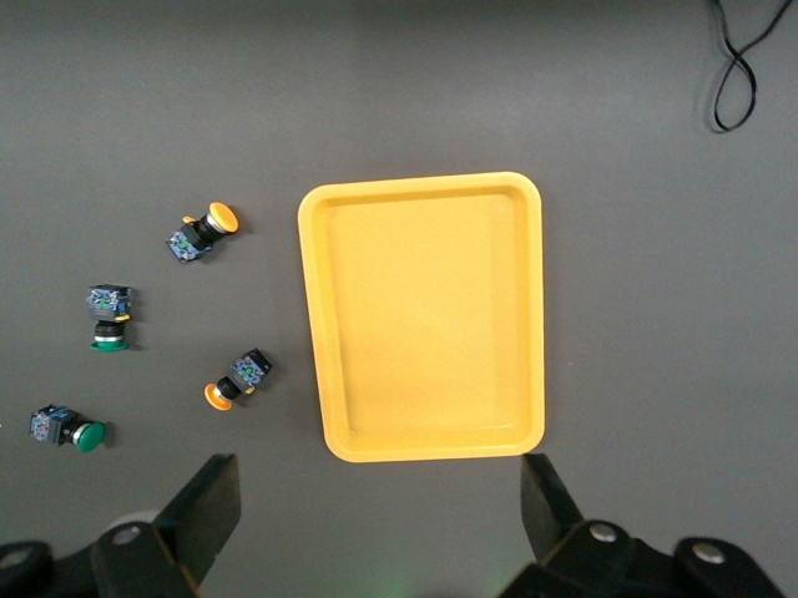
Prompt: Measure the width of the shallow yellow plastic tray at pixel (425, 267) from the image. Use m. Answer in JSON.
Response: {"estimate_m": 0.263}

Prompt: I want to know how far the shallow yellow plastic tray at pixel (425, 267) is from the camera. Use m. Answer in JSON.
Response: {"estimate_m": 0.563}

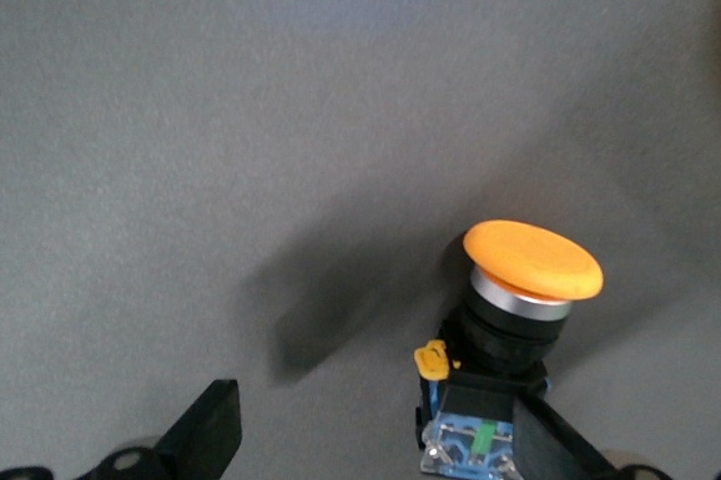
Prompt: I want to know how far the orange-yellow cap at pixel (525, 258) is from the camera. Use m. Answer in JSON.
Response: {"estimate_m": 0.130}

